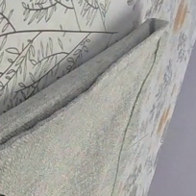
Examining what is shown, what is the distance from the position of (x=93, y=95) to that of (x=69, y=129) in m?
0.023

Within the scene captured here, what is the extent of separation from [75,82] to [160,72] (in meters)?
0.299

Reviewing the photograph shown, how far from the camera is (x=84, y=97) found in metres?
0.202

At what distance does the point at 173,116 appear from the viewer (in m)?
0.795

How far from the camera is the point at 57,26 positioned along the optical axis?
0.180m

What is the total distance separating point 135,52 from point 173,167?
1.867 feet

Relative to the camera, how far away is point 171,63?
552 mm

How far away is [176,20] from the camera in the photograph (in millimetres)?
486

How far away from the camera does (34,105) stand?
0.540 feet

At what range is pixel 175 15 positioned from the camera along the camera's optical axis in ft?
1.555

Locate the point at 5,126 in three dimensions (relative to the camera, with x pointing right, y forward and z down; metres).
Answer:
(-0.033, 0.144, 0.010)

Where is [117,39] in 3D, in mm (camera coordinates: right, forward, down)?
(11, 278, -36)

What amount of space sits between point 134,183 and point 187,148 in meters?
0.272

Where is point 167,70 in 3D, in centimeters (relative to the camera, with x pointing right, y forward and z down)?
(7.9, 53.5, -3.1)

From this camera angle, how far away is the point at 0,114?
0.149 metres

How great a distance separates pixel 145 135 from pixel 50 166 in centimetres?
33.6

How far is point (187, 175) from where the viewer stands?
2.596ft
